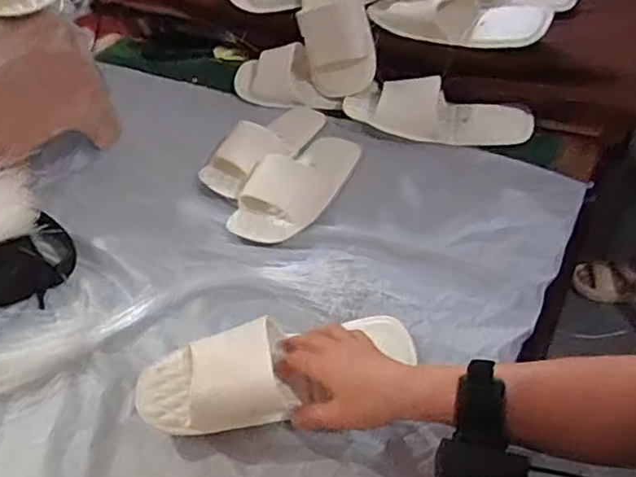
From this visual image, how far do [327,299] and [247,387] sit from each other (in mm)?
157

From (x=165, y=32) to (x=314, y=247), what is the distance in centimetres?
67.7

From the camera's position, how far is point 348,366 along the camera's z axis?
0.545 m

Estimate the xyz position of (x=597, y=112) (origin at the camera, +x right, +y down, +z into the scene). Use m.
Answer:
(0.388, -0.175, 0.856)

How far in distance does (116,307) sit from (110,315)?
0.012 m

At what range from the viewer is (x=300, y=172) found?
0.809 m

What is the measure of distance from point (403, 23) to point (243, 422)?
24.96 inches

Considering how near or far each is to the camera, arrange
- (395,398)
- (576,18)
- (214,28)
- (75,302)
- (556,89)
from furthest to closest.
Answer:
(214,28)
(576,18)
(556,89)
(75,302)
(395,398)

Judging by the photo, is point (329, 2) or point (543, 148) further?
point (329, 2)

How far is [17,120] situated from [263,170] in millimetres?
339

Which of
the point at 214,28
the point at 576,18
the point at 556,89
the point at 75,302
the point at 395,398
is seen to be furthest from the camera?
the point at 214,28

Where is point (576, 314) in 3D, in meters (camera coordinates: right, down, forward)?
(0.620, 0.182, 1.476)

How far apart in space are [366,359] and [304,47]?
0.608m

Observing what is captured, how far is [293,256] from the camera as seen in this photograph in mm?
735

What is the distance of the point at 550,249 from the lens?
0.724 meters

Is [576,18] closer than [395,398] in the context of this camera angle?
No

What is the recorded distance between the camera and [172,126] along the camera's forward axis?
972 millimetres

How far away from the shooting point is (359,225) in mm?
772

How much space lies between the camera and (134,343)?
0.673 m

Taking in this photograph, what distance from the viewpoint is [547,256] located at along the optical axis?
0.717 metres

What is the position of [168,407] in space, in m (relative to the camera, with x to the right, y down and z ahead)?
(-0.141, 0.160, 0.578)

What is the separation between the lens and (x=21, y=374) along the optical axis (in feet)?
2.120

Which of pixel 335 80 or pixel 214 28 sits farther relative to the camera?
pixel 214 28
